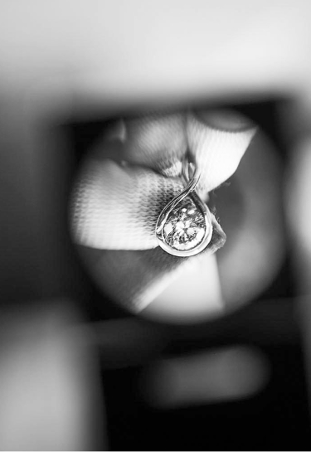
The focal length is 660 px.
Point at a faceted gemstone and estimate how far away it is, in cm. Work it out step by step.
Position in the image: (184, 226)
Endpoints: (178, 250), (191, 198)
Span in the image = √((191 − 178)² + (250 − 198)²) = 54 px
Real span ≈ 1.1 cm
Depth = focal length × real span ÷ span in the image = 660 × 1.1 ÷ 54 = 13.4 cm
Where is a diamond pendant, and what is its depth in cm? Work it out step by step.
Position in the image: (185, 221)
Endpoints: (180, 255), (191, 163)
Span in the image = √((191 − 180)² + (255 − 163)²) = 93 px
Real span ≈ 1.9 cm
Depth = focal length × real span ÷ span in the image = 660 × 1.9 ÷ 93 = 13.5 cm
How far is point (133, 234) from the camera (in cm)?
15.1
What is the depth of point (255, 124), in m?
0.165
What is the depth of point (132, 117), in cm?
17.4
